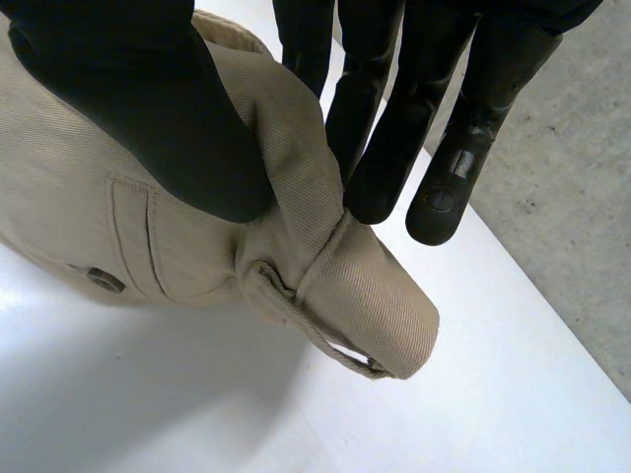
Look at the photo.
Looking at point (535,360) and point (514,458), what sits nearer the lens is point (514,458).
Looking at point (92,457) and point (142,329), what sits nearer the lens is point (92,457).
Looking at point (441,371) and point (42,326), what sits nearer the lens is point (42,326).
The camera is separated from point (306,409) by 240 mm.
